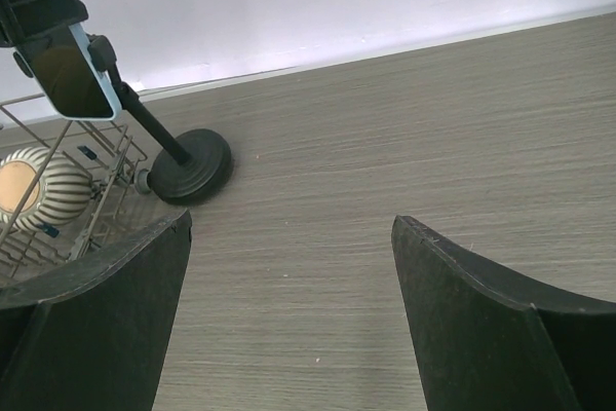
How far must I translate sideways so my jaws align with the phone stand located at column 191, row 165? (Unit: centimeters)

13.2 left

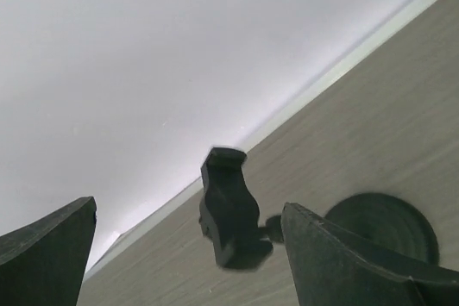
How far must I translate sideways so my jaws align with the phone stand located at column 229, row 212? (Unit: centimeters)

2.3 right

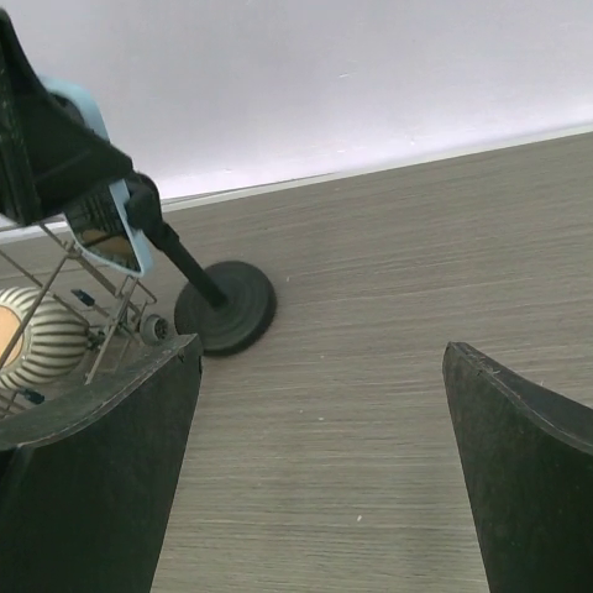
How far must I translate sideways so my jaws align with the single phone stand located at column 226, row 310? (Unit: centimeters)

10.6 left

